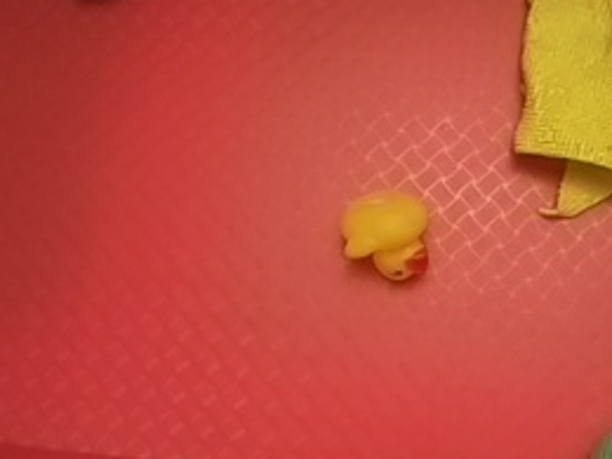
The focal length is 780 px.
What's the z-distance of the spot at pixel x=516, y=408 from the camera?
274 mm
Let me know the depth of the spot at pixel x=304, y=8.
315 mm
What's the z-distance of the spot at pixel x=12, y=368 from the camera?
305 mm
At what distance from the camera does the spot at pixel x=460, y=144 appear?
295 mm
How far away does the spot at pixel x=297, y=253 sit from the point where this was shot?
296 mm
distance from the spot at pixel x=516, y=408 to the spot at pixel x=460, y=144?
101 mm
